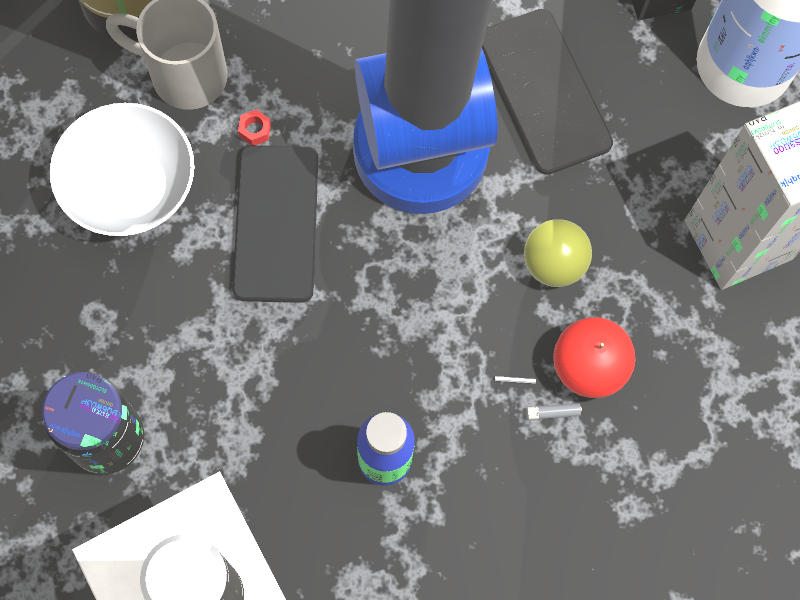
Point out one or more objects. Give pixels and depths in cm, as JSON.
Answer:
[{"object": "mug", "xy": [177, 41], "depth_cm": 121.4}, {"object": "phone", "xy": [545, 92], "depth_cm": 120.9}]

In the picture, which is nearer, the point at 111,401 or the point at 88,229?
the point at 111,401

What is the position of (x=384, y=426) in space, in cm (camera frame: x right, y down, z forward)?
(-1.2, 9.4, 101.5)

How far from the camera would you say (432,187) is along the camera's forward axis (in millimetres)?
1151

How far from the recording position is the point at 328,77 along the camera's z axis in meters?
1.22

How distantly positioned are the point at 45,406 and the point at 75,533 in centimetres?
13.5

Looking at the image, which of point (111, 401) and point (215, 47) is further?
point (215, 47)

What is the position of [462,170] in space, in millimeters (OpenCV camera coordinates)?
(53, -110, 1156)

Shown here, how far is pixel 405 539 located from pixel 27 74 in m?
0.53

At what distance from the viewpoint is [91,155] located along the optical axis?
1.18m

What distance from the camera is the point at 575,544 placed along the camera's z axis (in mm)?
1099

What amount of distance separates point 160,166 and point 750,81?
51.5cm

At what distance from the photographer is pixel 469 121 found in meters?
1.07

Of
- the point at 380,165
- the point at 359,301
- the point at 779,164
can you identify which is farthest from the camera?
the point at 359,301

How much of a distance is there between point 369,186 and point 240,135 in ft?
0.41

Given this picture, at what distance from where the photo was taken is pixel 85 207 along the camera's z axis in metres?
1.16

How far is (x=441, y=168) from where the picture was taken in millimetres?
1155

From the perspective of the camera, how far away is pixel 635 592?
1089 millimetres
